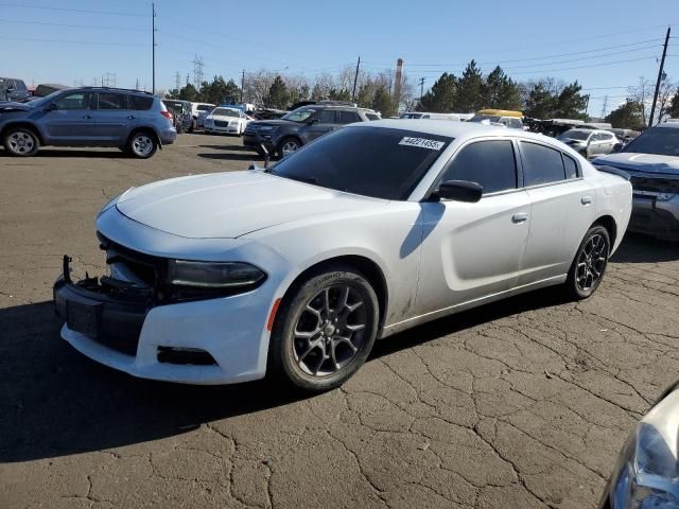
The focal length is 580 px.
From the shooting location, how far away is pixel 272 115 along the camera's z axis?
34.1m

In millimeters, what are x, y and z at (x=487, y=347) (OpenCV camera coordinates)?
(1080, 677, 4207)

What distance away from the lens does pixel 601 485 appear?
2.74 meters

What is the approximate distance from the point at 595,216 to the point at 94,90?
468 inches

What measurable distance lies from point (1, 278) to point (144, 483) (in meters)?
3.15

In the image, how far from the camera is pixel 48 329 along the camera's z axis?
3918mm

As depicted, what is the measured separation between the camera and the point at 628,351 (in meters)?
4.36

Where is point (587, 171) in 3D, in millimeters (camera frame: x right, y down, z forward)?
(2267, -762, 5277)

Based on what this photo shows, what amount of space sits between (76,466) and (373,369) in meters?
1.81

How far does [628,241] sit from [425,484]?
7168 millimetres

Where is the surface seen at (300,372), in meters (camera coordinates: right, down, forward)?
(-0.21, 0.66, 3.20)

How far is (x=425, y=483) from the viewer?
265 cm

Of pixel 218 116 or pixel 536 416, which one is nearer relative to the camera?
pixel 536 416

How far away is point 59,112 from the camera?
12.9 m

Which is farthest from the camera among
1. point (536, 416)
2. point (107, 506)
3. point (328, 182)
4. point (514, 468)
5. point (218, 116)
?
point (218, 116)

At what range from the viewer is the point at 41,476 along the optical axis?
8.27ft

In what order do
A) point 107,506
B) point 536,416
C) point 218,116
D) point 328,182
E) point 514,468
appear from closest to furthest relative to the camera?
point 107,506 → point 514,468 → point 536,416 → point 328,182 → point 218,116

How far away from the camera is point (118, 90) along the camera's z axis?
13656mm

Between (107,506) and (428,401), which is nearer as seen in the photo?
(107,506)

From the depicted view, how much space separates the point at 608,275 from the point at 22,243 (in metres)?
6.31

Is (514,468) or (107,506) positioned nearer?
(107,506)

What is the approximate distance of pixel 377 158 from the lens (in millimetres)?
4125

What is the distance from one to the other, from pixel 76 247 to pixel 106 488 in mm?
3943
